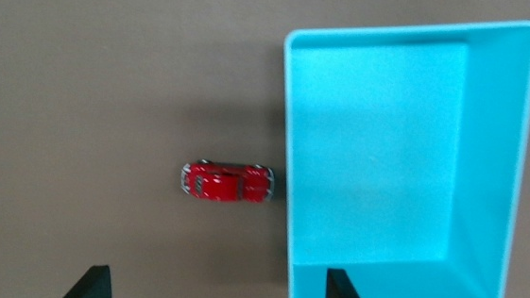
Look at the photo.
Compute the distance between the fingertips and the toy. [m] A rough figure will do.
0.27 m
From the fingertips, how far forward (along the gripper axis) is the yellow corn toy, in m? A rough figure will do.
I don't see any yellow corn toy in this image.
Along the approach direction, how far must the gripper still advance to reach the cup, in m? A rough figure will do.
I'd need a view that shows the cup, and this one doesn't.
